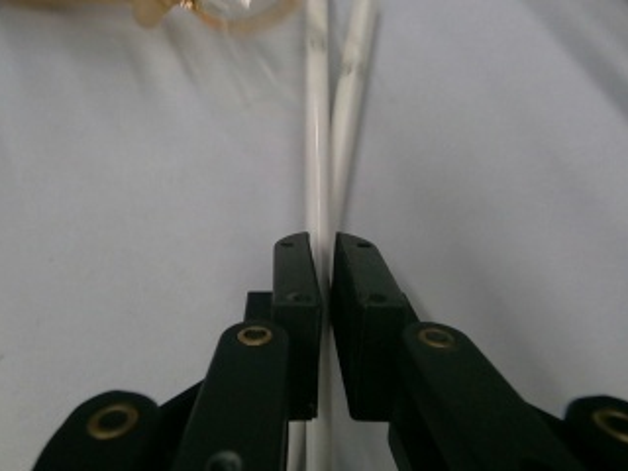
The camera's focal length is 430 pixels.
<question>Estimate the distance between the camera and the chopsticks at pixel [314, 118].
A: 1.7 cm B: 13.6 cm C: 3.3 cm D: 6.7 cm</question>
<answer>B: 13.6 cm</answer>
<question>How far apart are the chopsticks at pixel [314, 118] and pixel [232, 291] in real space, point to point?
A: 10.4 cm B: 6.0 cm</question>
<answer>B: 6.0 cm</answer>
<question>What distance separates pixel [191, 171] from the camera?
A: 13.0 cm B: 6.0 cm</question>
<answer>A: 13.0 cm</answer>
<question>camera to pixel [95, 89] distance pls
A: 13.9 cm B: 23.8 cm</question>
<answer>A: 13.9 cm</answer>
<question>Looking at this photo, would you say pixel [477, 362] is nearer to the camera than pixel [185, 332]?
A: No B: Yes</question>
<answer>B: Yes</answer>
